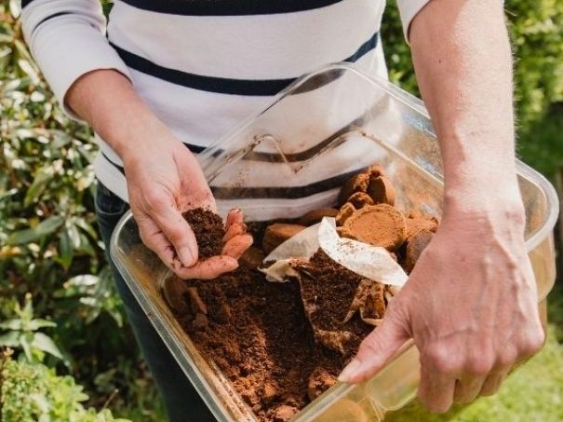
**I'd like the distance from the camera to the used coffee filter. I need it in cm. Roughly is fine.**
About 107 cm

